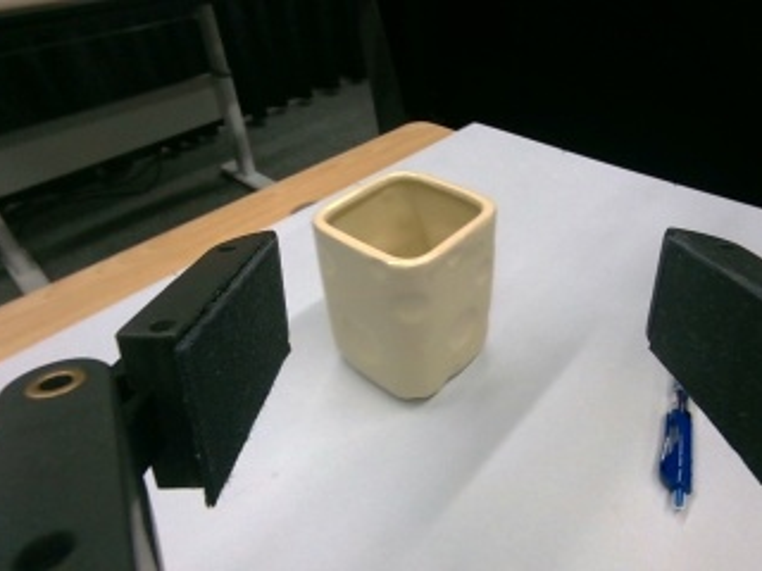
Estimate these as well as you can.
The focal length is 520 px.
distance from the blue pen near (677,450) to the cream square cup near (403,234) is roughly 0.203 m
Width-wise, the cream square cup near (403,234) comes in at 0.095 m.
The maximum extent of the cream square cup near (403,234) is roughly 0.136 m.
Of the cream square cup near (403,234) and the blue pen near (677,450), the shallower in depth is the blue pen.
